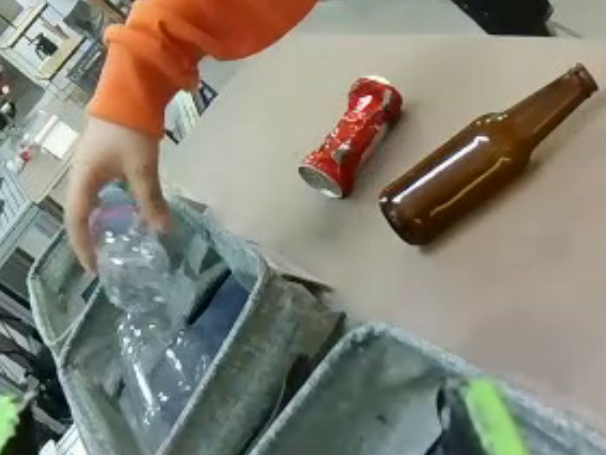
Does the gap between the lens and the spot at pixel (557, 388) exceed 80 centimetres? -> no
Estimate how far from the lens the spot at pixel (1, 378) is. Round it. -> around 244 centimetres
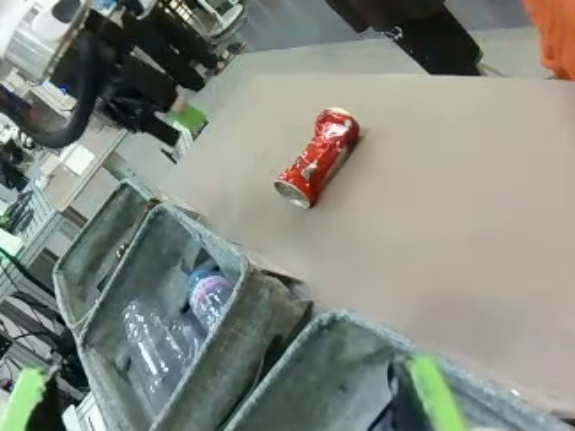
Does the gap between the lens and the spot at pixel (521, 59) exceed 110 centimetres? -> yes
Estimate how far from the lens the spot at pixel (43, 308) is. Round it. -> around 249 centimetres
